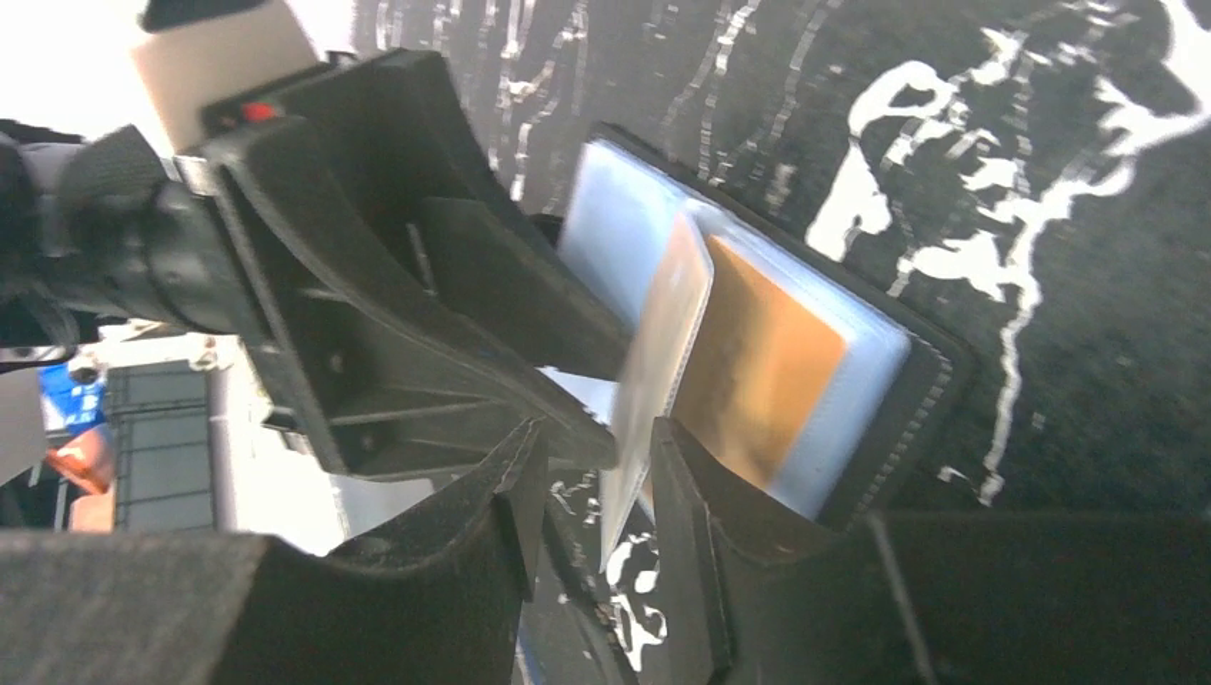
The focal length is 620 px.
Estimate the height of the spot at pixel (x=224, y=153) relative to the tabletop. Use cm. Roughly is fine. Its height is 12 centimeters.
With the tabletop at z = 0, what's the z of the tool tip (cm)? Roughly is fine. The tips are 5 centimeters up.
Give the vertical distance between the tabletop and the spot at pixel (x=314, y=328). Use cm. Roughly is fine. Its height is 10 centimeters.
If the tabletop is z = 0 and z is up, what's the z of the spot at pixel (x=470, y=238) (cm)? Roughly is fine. Its height is 6 centimeters.
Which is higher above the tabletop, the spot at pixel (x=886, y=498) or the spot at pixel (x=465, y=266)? The spot at pixel (x=465, y=266) is higher.
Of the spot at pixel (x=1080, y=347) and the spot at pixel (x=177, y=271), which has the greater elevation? The spot at pixel (x=177, y=271) is higher.
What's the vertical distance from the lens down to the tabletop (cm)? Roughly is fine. The camera is at 13 centimeters.
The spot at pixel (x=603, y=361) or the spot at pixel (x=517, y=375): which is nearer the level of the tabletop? The spot at pixel (x=603, y=361) is lower.
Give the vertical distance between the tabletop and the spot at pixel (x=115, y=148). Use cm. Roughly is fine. It's 15 centimeters up.
